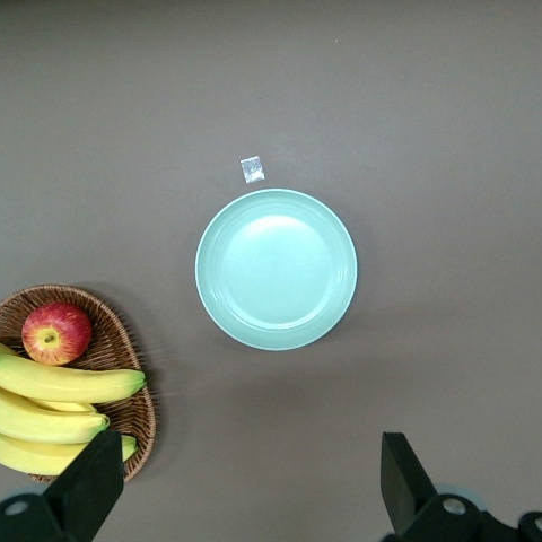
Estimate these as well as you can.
What's the approach-axis offset to the round pale mint-green plate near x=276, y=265 from the fingertips? 38.8 centimeters along the approach axis.
Determine the lateral and vertical displacement of the end effector required to align it with the round pale mint-green plate in the gripper's frame. Move the gripper 0.3 centimeters to the right and 4.1 centimeters up.
